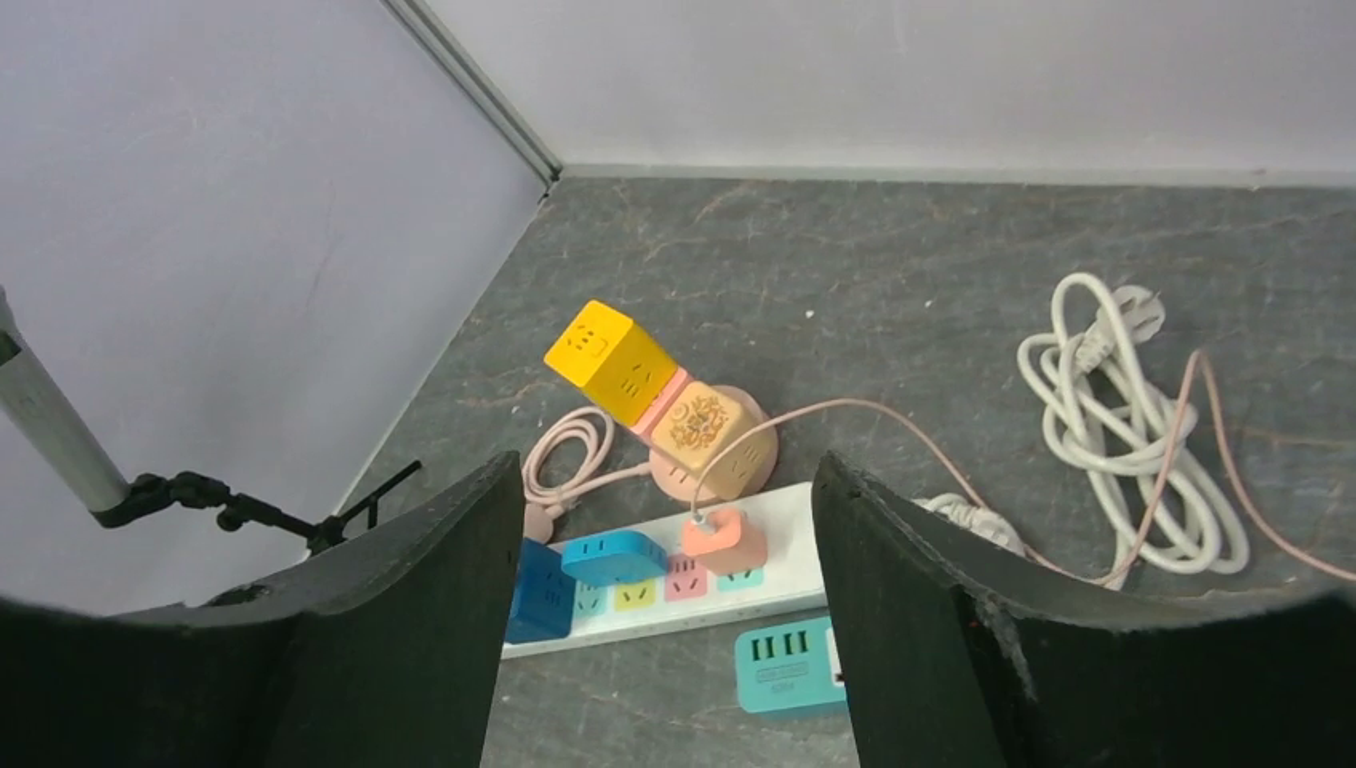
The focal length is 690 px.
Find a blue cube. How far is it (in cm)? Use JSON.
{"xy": [610, 559], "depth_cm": 46.1}
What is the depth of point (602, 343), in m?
0.474
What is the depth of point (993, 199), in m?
0.552
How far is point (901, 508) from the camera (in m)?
0.108
